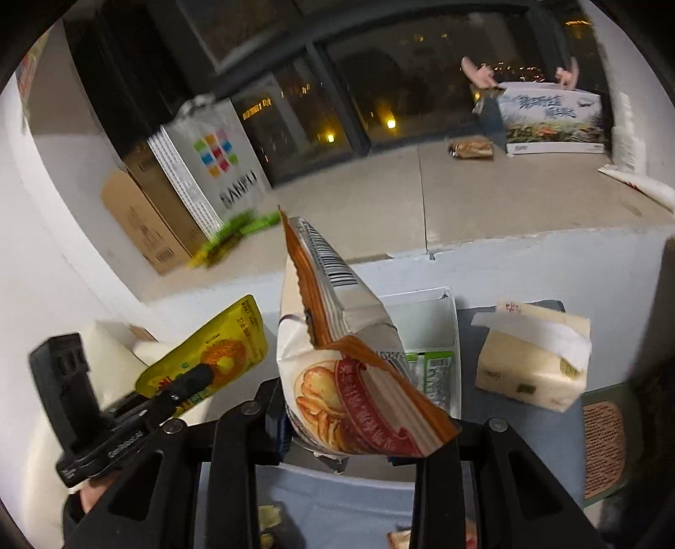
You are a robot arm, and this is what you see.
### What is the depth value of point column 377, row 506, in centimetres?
approx. 22.4 cm

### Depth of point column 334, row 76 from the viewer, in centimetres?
approx. 58.0 cm

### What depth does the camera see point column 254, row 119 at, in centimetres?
approx. 75.3 cm

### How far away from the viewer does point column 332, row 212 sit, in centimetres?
approx. 52.1 cm

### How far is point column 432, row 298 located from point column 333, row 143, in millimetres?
approx. 713 mm

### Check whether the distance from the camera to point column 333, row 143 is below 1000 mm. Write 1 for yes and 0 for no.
1

